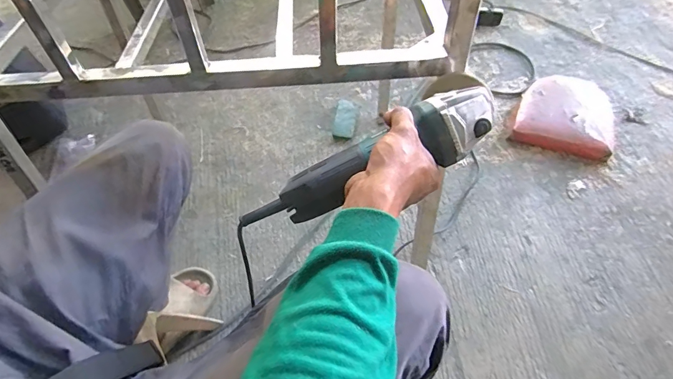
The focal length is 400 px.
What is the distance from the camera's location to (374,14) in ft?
4.567

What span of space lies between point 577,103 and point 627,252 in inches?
16.05

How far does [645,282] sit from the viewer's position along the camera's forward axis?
38.47 inches

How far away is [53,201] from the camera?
47.0 centimetres

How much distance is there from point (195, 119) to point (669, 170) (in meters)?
1.291

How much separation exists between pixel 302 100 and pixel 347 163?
2.649 feet

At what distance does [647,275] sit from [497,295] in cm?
36.3

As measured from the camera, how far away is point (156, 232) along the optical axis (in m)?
0.533

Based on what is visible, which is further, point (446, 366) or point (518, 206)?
point (518, 206)

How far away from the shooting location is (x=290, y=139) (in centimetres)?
114.1

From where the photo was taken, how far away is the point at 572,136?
110.3 cm

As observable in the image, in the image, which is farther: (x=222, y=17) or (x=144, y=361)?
(x=222, y=17)

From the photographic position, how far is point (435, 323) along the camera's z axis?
370 millimetres

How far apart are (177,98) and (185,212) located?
1.237 ft

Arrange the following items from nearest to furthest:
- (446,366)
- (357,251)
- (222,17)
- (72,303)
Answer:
(357,251), (72,303), (446,366), (222,17)

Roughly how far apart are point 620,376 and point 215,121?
3.802 ft

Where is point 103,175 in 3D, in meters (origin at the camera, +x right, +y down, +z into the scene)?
(-0.302, -0.018, 0.510)

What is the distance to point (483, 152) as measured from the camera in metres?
1.127

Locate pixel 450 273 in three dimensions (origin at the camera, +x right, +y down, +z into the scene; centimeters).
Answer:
(26.6, 19.9, 96.3)

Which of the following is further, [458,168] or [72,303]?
[458,168]

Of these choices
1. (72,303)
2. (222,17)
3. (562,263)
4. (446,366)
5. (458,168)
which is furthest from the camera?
(222,17)

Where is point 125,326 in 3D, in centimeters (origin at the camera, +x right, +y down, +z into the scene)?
(-25.1, 16.3, 46.2)

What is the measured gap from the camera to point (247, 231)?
1006mm
